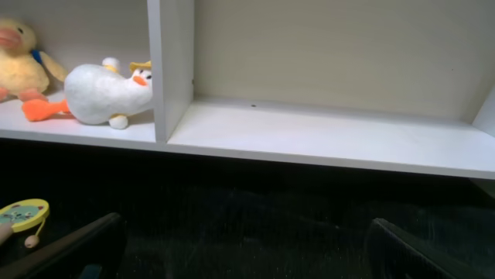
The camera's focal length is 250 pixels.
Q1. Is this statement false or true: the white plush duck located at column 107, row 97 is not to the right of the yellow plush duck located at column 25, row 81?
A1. False.

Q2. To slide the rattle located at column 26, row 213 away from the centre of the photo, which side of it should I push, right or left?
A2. Right.

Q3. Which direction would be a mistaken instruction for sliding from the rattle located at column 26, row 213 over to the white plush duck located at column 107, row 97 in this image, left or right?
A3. Left.

